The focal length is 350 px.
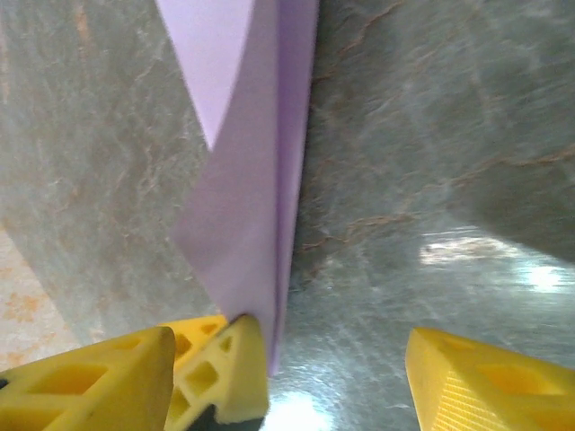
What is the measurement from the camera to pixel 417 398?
8.7cm

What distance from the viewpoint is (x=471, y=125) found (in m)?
0.10

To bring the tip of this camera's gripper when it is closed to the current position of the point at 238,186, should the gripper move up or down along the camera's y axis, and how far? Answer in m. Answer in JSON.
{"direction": "up", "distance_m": 0.045}

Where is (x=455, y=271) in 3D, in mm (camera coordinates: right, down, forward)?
(55, 20, 118)

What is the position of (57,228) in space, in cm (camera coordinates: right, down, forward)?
(-25.4, 1.7, 38.0)

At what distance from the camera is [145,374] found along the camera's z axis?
76 mm

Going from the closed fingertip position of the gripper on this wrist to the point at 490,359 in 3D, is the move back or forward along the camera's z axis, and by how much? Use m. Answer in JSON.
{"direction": "back", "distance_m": 0.021}

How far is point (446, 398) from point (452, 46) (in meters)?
0.08

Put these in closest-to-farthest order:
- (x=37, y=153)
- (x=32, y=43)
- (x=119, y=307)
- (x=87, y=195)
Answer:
(x=32, y=43) < (x=87, y=195) < (x=37, y=153) < (x=119, y=307)

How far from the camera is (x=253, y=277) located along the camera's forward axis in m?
0.15

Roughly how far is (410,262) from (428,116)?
0.173ft

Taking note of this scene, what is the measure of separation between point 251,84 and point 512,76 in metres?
0.07

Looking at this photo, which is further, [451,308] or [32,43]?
[32,43]

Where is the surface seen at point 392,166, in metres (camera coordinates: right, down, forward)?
(0.033, -0.015, 0.115)

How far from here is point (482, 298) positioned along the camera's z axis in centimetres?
11.6

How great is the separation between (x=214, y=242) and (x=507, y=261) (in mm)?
103

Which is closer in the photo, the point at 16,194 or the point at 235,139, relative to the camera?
the point at 235,139

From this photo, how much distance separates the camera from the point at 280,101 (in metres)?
0.12

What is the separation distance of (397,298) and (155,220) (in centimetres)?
16.4

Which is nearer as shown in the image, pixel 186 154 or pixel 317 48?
pixel 317 48

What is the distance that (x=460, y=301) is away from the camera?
12.1cm

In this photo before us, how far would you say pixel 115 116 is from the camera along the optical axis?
0.20 metres

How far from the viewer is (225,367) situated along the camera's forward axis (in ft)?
0.42

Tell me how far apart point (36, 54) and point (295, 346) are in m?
0.25

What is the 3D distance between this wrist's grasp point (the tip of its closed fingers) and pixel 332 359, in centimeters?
10.0

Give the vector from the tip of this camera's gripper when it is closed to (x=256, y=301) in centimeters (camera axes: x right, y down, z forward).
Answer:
(-1.5, 0.3, 5.7)

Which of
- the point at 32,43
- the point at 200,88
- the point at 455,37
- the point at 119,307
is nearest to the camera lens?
the point at 455,37
